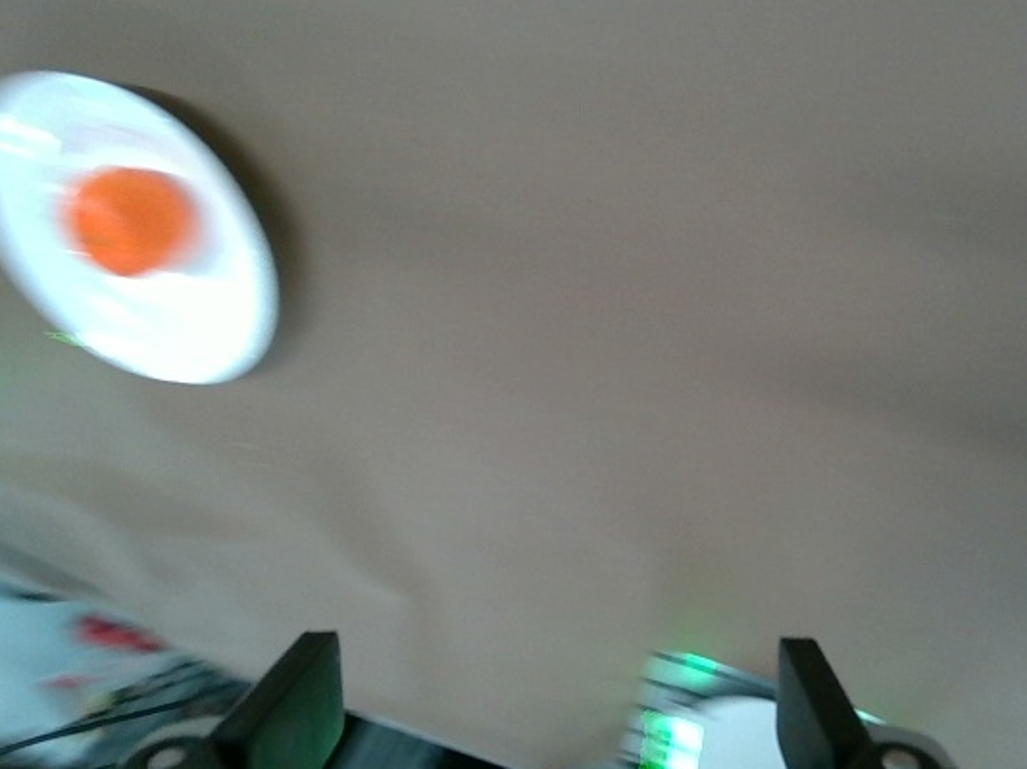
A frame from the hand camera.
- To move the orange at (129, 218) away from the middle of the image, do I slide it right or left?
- left
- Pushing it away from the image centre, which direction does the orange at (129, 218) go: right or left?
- left
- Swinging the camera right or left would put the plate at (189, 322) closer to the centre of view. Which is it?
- left
